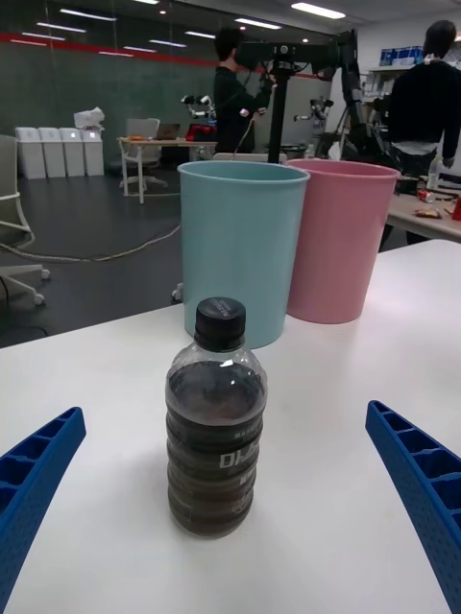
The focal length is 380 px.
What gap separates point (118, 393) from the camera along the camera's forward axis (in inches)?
16.56

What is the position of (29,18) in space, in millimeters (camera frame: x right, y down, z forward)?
(-2839, -4137, 5323)

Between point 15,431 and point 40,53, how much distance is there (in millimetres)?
6913

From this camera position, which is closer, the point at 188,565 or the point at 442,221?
the point at 188,565

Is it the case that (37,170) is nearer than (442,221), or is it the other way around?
(442,221)

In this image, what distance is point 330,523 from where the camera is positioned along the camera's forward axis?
0.293 meters

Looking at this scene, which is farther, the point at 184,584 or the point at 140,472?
the point at 140,472

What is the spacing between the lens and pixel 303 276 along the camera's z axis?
56.1cm

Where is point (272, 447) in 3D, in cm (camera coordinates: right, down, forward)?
(4.2, 13.3, 36.1)

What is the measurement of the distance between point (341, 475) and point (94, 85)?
7.054 metres

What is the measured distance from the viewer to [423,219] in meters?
1.629

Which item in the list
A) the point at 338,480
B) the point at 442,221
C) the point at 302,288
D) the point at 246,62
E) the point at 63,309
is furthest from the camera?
the point at 63,309

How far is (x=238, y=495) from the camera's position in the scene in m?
0.268

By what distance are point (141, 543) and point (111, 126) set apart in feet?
22.886

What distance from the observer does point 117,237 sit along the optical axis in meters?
3.524

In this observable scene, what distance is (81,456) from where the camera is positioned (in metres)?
0.341

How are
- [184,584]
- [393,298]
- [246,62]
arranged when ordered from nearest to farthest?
[184,584] < [393,298] < [246,62]

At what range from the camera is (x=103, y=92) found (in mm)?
5999

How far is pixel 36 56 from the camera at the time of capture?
5.469 metres

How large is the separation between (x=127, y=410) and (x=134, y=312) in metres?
1.952

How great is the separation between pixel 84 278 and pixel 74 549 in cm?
261.8

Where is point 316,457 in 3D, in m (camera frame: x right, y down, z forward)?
(0.082, 0.139, 0.351)

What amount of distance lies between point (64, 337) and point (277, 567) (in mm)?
388
